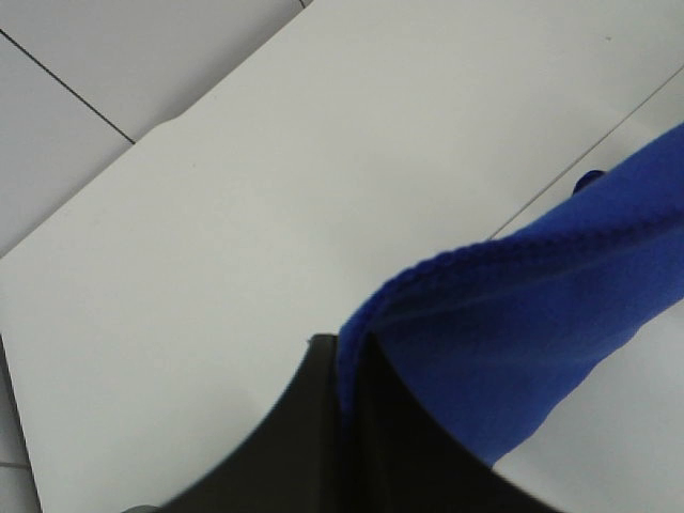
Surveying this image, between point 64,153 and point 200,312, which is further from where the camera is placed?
point 64,153

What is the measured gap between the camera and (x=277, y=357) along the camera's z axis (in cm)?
63.2

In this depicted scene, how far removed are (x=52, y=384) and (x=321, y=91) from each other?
58.1 centimetres

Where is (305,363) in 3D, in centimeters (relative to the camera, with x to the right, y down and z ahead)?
(-0.7, 2.5, 10.0)

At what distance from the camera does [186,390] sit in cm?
66.1

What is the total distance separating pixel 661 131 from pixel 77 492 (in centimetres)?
79.7

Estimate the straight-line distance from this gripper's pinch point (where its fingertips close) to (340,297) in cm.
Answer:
51.8

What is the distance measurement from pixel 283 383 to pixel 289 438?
55.9 cm

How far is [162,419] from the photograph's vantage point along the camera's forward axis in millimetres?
654

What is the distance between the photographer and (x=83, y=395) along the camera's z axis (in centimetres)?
72.1

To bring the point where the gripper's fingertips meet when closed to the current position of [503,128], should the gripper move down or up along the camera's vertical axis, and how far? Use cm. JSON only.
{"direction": "up", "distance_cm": 16.2}

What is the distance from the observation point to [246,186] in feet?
2.60

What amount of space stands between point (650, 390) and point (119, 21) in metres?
0.83

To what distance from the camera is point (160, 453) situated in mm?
632

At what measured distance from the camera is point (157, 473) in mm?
621

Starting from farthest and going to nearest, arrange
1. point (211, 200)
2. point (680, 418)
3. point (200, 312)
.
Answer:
point (211, 200), point (200, 312), point (680, 418)

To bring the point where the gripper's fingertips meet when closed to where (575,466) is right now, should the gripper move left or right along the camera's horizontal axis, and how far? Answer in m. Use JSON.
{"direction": "right", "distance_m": 0.204}

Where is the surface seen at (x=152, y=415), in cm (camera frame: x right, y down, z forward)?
(-23.4, 22.7, 66.4)

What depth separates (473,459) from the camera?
7.1 cm

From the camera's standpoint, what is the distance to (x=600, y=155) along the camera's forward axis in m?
0.59

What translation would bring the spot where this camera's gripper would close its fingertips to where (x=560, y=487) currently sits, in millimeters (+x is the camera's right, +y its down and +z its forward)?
(190, 187, 337)

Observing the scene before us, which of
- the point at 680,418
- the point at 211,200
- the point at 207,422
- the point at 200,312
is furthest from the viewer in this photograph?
the point at 211,200

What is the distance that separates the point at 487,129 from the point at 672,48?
0.734 feet

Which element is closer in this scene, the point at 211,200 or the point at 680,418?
the point at 680,418

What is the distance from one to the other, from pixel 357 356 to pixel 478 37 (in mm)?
737

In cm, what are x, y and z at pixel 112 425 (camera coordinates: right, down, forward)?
(-29.0, 24.6, 67.9)

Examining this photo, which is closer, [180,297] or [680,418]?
[680,418]
